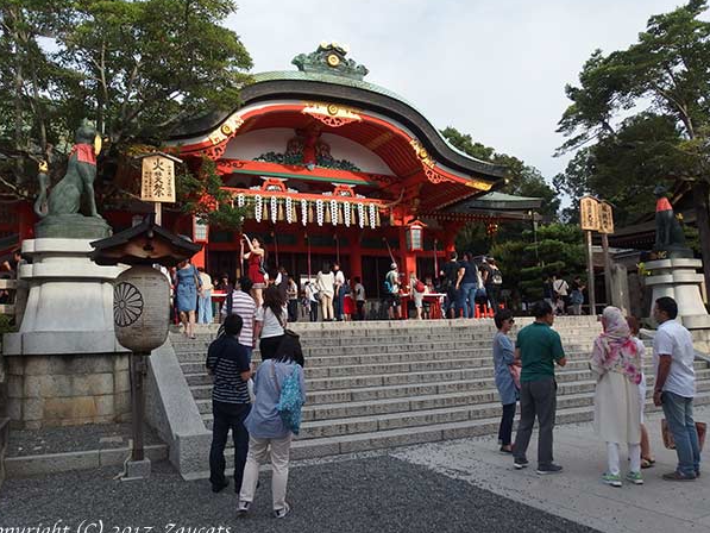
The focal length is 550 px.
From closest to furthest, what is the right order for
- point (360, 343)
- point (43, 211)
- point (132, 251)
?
point (132, 251)
point (43, 211)
point (360, 343)

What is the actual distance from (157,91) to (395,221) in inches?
322

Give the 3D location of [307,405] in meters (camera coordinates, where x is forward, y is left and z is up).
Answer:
(7.20, 0.62, -1.82)

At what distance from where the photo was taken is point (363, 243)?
17.8 meters

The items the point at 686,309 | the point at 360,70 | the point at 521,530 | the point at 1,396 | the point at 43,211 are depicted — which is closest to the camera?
the point at 521,530

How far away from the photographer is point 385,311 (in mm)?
17609

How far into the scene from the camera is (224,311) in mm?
11871

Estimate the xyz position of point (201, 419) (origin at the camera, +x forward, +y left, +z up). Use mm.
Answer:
(5856, 1640, -1633)

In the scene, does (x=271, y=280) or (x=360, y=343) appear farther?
(x=271, y=280)

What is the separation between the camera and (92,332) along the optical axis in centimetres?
728

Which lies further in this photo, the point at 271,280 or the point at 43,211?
the point at 271,280

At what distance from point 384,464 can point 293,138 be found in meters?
12.5

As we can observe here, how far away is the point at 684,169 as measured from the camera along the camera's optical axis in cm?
1672

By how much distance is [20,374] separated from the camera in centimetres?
709

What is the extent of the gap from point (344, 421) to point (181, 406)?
1937mm

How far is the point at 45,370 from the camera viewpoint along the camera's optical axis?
23.3 ft

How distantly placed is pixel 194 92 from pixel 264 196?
3894 mm

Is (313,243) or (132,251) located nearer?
(132,251)

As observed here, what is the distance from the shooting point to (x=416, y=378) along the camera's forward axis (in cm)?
866

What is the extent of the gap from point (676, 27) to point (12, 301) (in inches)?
748

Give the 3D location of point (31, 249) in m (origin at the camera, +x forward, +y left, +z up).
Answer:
(7.69, 4.54, 0.24)

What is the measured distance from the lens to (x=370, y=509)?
427 centimetres

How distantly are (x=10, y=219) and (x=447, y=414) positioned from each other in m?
12.8
